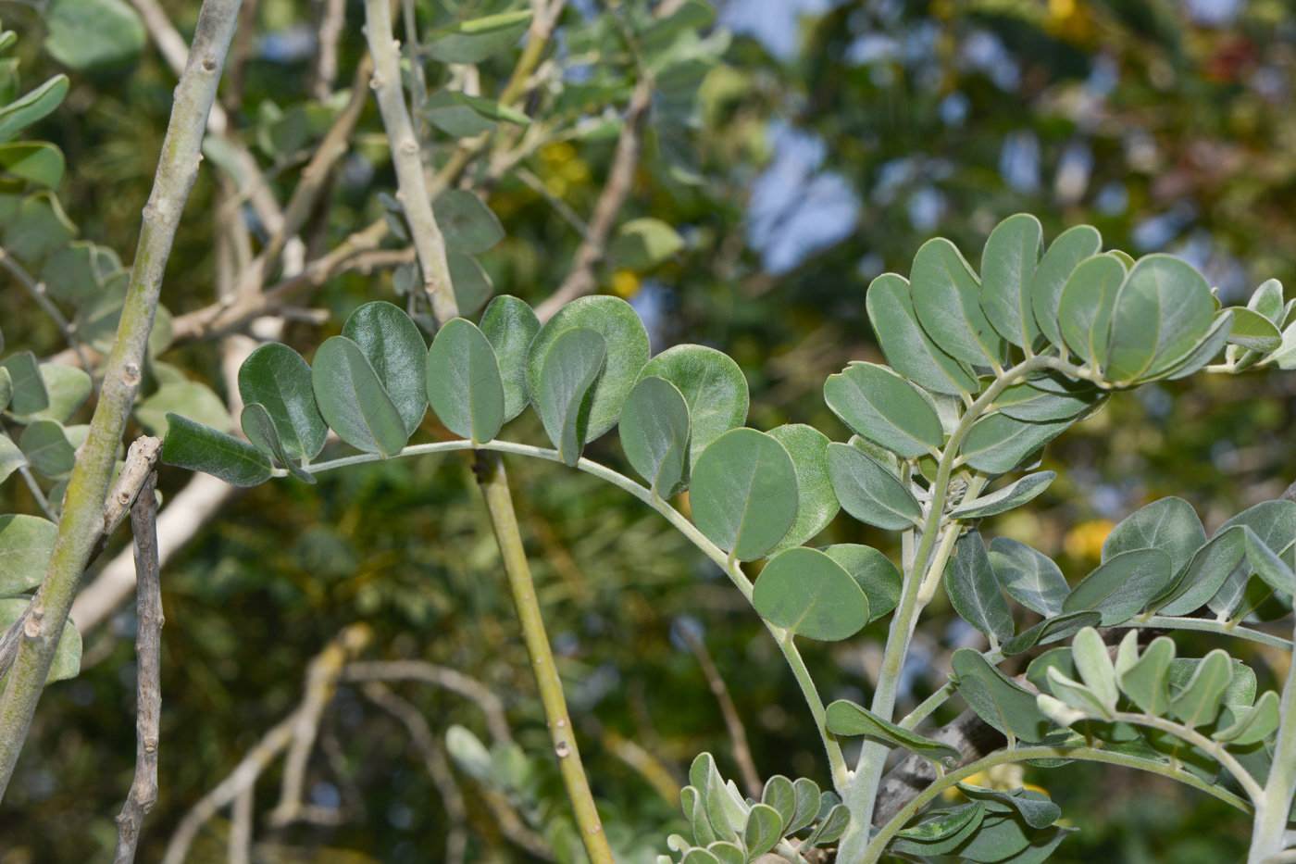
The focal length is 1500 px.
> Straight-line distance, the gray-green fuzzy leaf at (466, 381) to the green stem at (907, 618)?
Roughly 11.2 centimeters
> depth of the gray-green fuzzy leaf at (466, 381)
Roughly 34.2 centimeters
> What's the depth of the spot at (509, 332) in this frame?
Roughly 36.0 centimeters
